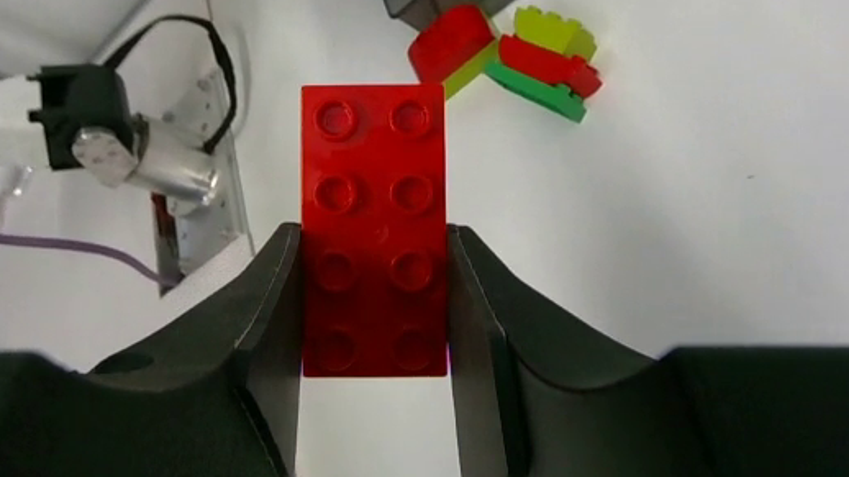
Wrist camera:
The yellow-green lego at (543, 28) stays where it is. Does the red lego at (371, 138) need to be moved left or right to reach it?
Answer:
Right
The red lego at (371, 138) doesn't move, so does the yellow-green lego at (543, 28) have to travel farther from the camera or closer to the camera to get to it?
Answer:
Closer
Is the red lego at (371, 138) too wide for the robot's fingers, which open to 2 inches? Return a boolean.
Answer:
False
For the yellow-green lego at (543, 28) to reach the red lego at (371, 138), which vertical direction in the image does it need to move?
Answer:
Down
